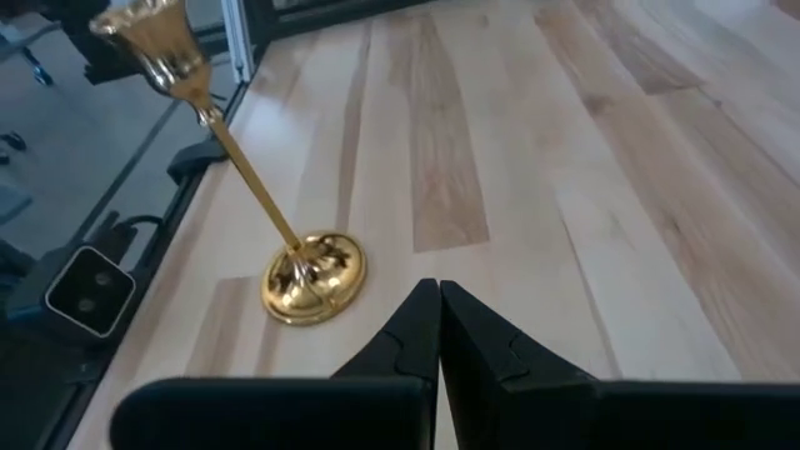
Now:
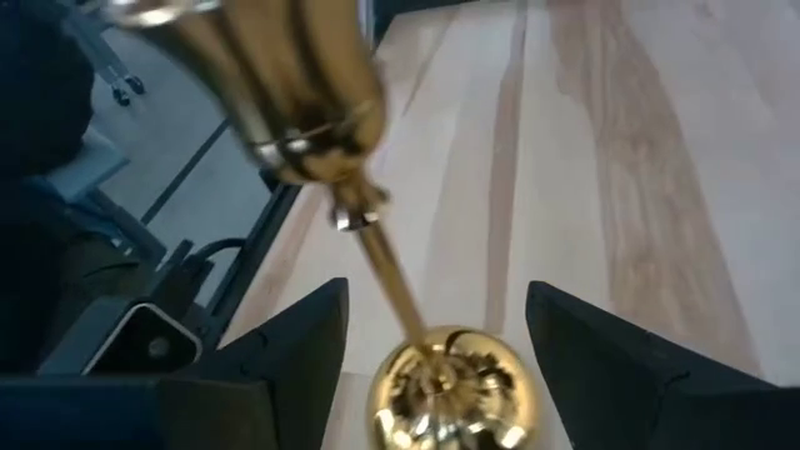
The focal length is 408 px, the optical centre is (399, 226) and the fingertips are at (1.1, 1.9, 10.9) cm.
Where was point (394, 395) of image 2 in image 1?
[274, 273]
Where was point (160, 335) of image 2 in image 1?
[103, 271]
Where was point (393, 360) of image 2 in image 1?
[274, 257]
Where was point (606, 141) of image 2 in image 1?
[417, 111]
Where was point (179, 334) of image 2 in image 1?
[118, 271]
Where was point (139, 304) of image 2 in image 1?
[82, 246]
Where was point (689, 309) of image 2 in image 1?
[454, 194]
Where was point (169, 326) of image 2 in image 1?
[109, 265]
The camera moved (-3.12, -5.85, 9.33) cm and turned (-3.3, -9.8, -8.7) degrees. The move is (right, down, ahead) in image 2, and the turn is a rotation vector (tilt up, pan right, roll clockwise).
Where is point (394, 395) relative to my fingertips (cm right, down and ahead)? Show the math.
In image 1: (274, 273)
Lens distortion: small
Without the rotation = (274, 273) rotated by (3.3, 9.8, 8.7) degrees = (344, 235)
Disparity in y = 235 - 395 = -160 px
Pixels from centre = 235 - 226 = 9 px
Depth = (focal length * move down - pixels from centre * move ahead) / disparity = (408 * (-5.85) - 9 * 9.33) / (-160) = (-2386.8 - 83.97) / (-160) = -2470.77 / (-160) = 15.4 cm
Right of the camera = (x - centre x) * depth / focal length = (394 - 399) * 15.4 / 408 = -0.2 cm
Down from the camera = (y - centre y) * depth / focal length = (395 - 226) * 15.4 / 408 = 6.4 cm
Offset = (right, down, depth) - fingertips = (-0.2, 6.4, 15.4) - (1.1, 1.9, 10.9) = (-1.3, 4.5, 4.5) cm
Would closing now pinch that exact spot? no
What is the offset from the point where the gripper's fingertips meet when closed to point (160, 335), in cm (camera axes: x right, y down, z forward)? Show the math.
In image 1: (103, 271)
Lens distortion: small
Without the rotation = (103, 271) rotated by (3.3, 9.8, 8.7) degrees = (197, 208)
Disparity in y = 208 - 335 = -127 px
Pixels from centre = 208 - 226 = -18 px
Depth = (focal length * move down - pixels from centre * move ahead) / disparity = (408 * (-5.85) - (-18) * 9.33) / (-127) = (-2386.8 - (-167.94)) / (-127) = -2218.86 / (-127) = 17.5 cm
Right of the camera: about -10.4 cm
Down from the camera: about 4.7 cm
Offset = (right, down, depth) - fingertips = (-10.4, 4.7, 17.5) - (1.1, 1.9, 10.9) = (-11.5, 2.8, 6.6) cm
Would closing now pinch that exact spot? no
